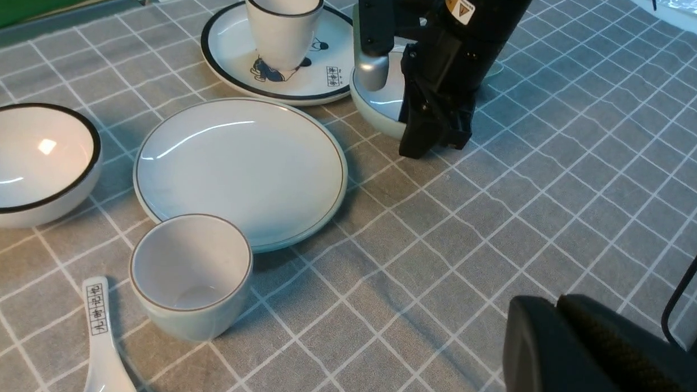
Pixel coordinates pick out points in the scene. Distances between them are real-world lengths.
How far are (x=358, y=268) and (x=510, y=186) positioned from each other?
191 mm

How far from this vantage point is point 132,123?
485mm

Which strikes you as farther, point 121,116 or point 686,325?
point 121,116

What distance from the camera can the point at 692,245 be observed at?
48.8cm

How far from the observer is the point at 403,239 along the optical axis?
442mm

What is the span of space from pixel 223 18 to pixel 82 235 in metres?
0.300

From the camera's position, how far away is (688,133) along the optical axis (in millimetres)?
604

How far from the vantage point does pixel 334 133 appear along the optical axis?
515 mm

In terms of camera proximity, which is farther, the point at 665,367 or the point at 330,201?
the point at 330,201

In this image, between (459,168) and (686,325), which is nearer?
(686,325)

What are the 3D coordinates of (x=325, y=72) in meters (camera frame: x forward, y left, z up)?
(0.569, 0.026, 0.137)

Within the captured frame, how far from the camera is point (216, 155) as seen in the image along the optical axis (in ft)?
1.521

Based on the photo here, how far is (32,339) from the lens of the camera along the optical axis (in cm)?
34.3

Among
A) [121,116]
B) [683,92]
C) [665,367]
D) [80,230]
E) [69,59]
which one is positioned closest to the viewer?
[665,367]

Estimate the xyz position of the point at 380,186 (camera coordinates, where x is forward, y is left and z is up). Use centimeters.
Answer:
(47.9, -3.1, 0.9)

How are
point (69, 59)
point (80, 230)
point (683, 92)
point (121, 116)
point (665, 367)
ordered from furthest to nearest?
point (683, 92)
point (69, 59)
point (121, 116)
point (80, 230)
point (665, 367)

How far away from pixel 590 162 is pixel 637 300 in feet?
0.543

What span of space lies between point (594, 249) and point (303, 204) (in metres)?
0.269

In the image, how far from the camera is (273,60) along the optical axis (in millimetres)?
544

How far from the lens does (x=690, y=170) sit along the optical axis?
56.0cm

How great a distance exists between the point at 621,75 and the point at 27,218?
67.3cm

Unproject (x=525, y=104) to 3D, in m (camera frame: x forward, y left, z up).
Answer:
(0.595, -0.205, 0.107)

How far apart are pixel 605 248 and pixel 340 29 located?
375 mm
